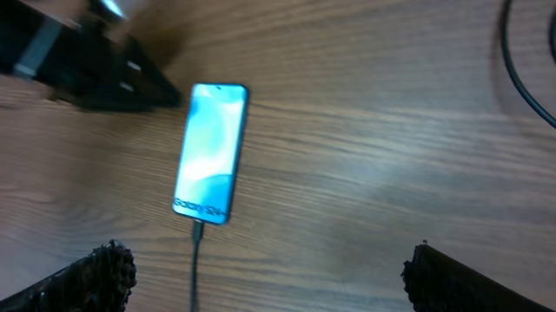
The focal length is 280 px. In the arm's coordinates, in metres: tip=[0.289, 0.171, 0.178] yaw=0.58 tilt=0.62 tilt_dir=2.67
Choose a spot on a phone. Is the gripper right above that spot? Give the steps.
Phone: at (215, 122)
Where the gripper would land: (341, 209)
Offset right in the image ≈ -0.140 m
Offset up in the image ≈ 0.094 m
Image right, in the arm's axes = (cos(yaw), sin(yaw)) = (cos(0.58), sin(0.58)) = (0.836, 0.548)
Image up, in the arm's axes = (-sin(yaw), cos(yaw)) = (-0.548, 0.836)
Move = offset right × image right + offset up × image up = -0.140 × (0.836, 0.548) + 0.094 × (-0.548, 0.836) = (-0.169, 0.002) m
Goal = tip + move = (0.289, 0.171) + (-0.169, 0.002) = (0.120, 0.173) m
Length of the move = √((-0.169)² + 0.002²) = 0.169 m
Lined up (within 0.02 m)? 0.169 ≥ 0.02, so no
